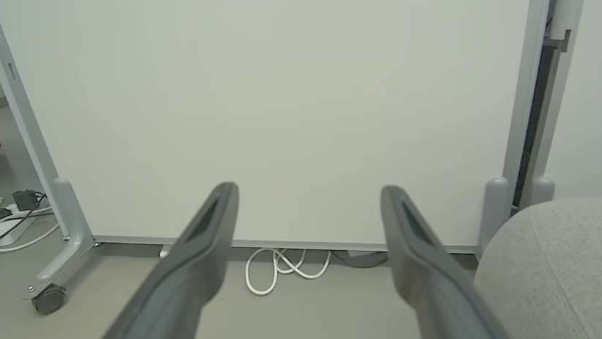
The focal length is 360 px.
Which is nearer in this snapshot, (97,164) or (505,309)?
(505,309)

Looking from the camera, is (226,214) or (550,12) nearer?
(226,214)

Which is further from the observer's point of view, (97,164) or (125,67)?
(97,164)

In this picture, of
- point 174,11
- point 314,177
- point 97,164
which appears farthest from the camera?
point 97,164

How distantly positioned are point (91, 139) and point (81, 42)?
8.22 inches

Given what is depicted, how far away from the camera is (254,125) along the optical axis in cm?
71.2

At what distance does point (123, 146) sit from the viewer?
2.594ft

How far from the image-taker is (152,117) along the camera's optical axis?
74.4 centimetres

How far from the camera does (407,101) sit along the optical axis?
639 millimetres

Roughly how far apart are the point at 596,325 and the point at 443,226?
0.485 meters

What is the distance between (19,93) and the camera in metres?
0.777

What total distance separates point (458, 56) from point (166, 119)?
0.565 m

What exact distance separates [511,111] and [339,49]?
0.320m

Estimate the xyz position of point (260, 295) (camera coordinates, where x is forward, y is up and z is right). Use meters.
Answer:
(0.790, -0.279, -0.091)

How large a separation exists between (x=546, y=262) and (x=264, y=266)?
65.1 centimetres

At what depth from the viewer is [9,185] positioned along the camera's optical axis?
4.987ft

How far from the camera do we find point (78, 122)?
78.5cm

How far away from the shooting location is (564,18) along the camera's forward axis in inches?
21.28

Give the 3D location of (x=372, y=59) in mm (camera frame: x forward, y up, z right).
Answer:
(618, 190, 121)

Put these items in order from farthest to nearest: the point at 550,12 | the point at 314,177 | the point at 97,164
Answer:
the point at 97,164 → the point at 314,177 → the point at 550,12

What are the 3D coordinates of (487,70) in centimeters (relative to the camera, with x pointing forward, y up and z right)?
(59.2, 16.5, 31.1)

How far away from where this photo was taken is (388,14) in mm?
582

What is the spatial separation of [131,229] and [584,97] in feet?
3.246
